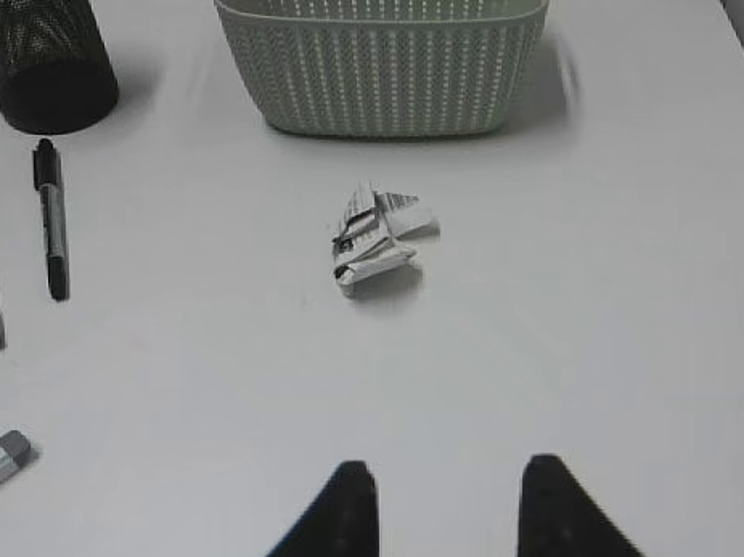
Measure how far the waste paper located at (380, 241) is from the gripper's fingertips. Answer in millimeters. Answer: The fingertips are 327 millimeters from the waste paper located at (380, 241).
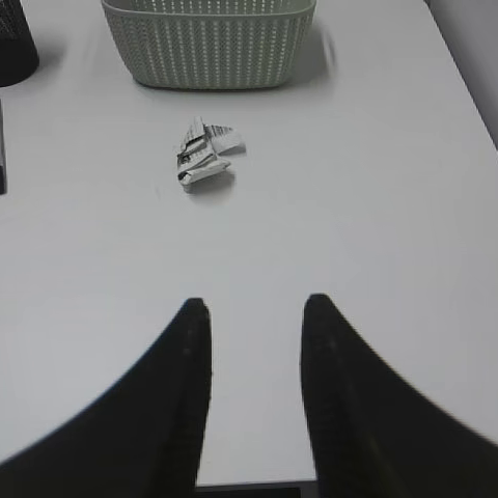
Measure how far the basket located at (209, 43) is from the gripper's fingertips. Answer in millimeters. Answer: The fingertips are 401 millimeters from the basket.
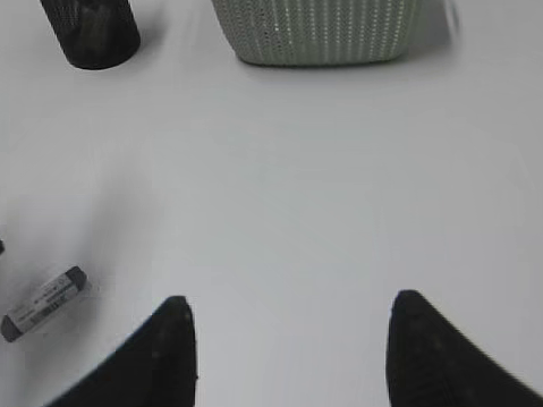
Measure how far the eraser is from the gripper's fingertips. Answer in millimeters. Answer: The fingertips are 307 millimeters from the eraser.
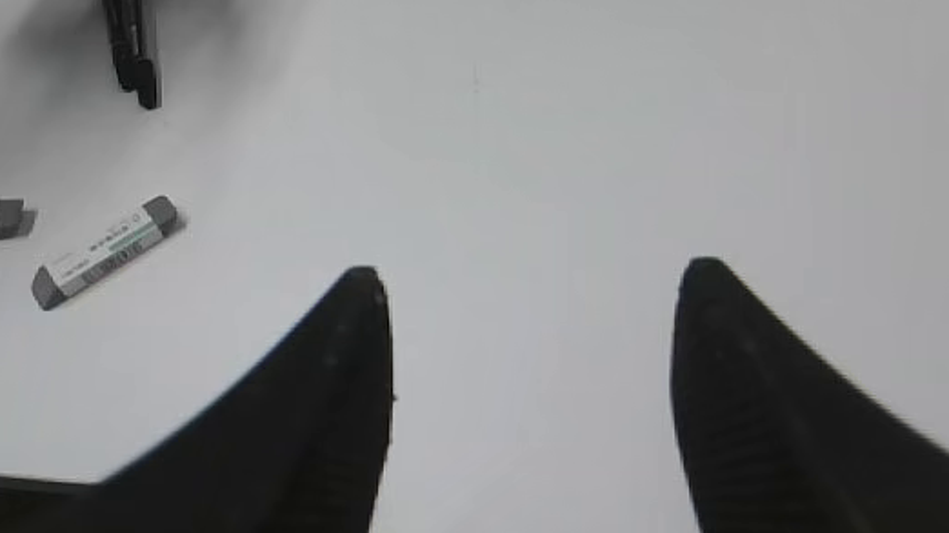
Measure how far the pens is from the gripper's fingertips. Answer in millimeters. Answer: The fingertips are 404 millimeters from the pens.
